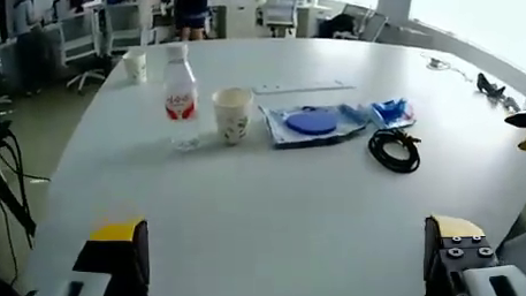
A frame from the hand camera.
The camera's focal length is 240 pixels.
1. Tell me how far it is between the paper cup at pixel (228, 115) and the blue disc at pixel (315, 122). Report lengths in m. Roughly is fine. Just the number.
0.18
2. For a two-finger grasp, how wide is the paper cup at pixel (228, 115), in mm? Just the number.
55
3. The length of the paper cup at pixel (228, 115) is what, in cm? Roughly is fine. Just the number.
10
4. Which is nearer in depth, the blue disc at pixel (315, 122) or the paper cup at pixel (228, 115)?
paper cup
